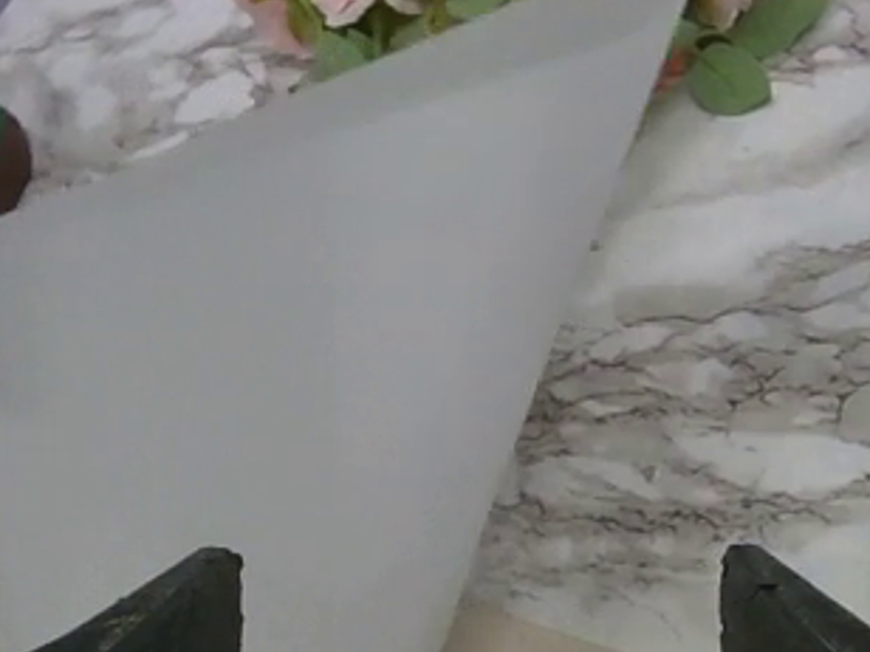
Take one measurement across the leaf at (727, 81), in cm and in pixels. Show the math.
True size: about 3.9 cm
Edge pixels: (694, 61), (765, 104)
Size in pixels = sqrt((765 - 694)^2 + (104 - 61)^2) = 83 px
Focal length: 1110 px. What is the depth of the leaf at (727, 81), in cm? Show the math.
Distance = focal length * true size / size in pixels = 1110 * 3.9 / 83 = 52.2 cm
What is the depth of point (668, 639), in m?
0.401
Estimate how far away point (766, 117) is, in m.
0.499
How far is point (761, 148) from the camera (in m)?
0.492
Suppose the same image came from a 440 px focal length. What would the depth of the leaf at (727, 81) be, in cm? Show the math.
Distance = focal length * true size / size in pixels = 440 * 3.9 / 83 = 20.7 cm
